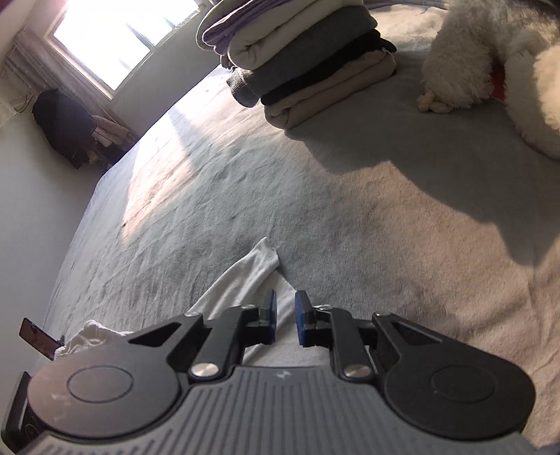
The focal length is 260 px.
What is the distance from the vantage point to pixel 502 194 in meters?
0.123

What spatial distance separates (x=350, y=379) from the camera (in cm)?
5.3

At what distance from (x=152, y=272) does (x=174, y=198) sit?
15.9 centimetres

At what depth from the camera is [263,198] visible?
10.88 inches

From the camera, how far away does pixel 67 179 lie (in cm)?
194.1

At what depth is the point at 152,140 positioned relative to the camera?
3.436ft

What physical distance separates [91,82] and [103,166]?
3.229 feet

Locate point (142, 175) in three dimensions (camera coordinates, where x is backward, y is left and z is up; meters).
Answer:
(-0.756, 0.458, 0.188)

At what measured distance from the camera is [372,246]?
168 mm

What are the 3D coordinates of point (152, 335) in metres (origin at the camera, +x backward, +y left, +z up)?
(-0.075, 0.043, -0.034)

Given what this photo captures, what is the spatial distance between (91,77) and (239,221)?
117.92 inches

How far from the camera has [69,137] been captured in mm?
1803

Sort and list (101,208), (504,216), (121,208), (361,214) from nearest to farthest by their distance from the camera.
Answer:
(504,216), (361,214), (121,208), (101,208)

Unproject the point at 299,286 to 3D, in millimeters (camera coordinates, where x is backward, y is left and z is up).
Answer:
(-192, -13, -40)

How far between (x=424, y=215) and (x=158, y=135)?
113.0 centimetres

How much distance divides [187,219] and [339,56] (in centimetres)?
30.0

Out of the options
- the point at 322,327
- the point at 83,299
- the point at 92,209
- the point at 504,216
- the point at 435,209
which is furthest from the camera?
the point at 92,209

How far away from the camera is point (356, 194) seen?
0.651ft

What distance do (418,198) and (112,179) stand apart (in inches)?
65.37

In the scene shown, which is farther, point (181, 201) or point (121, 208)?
point (121, 208)

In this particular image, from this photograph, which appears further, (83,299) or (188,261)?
(83,299)

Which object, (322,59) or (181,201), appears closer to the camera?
(322,59)

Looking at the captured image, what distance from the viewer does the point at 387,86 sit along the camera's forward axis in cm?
25.7
